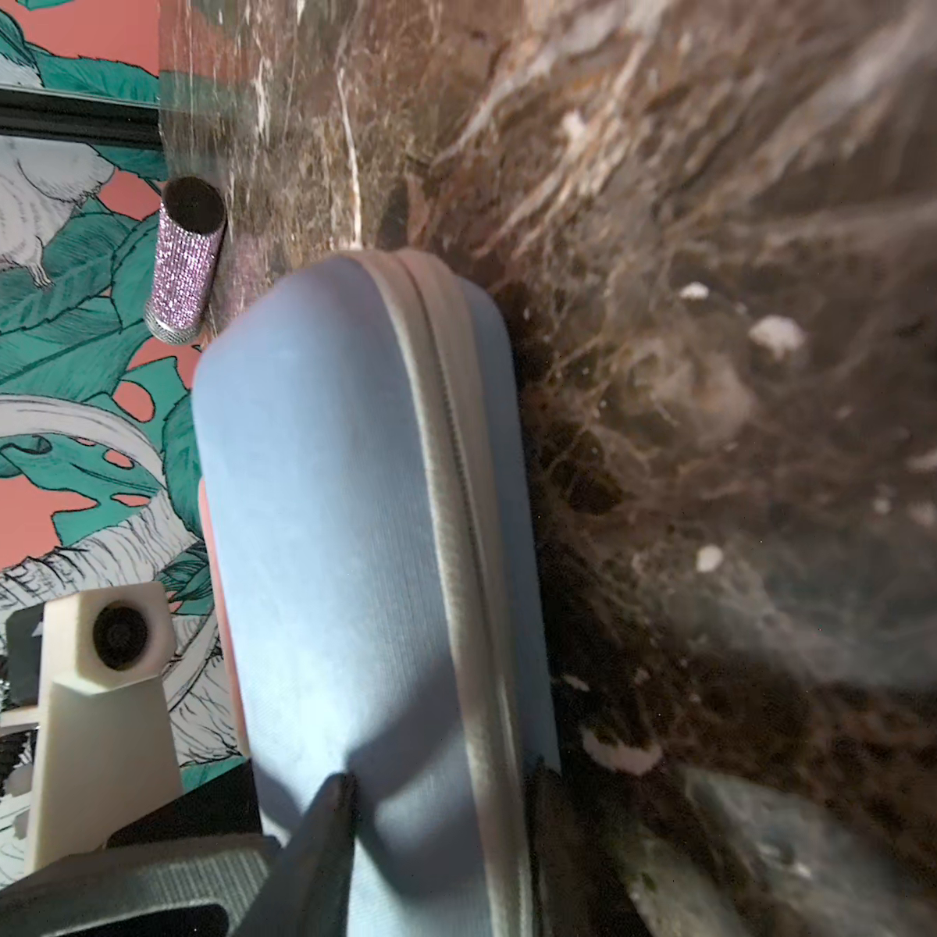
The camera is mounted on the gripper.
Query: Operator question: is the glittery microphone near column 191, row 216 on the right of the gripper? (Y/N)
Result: N
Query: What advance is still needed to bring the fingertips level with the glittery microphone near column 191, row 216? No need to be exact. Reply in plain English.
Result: Estimated 12 inches.
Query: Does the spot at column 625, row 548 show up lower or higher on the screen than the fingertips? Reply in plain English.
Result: The spot at column 625, row 548 is higher in the picture.
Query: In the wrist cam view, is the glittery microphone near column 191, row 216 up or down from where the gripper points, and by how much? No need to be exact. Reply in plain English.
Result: Approximately 3 inches up.
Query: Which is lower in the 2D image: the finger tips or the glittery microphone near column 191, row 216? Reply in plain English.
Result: In the 2D image, the finger tips appear lower than the glittery microphone near column 191, row 216.
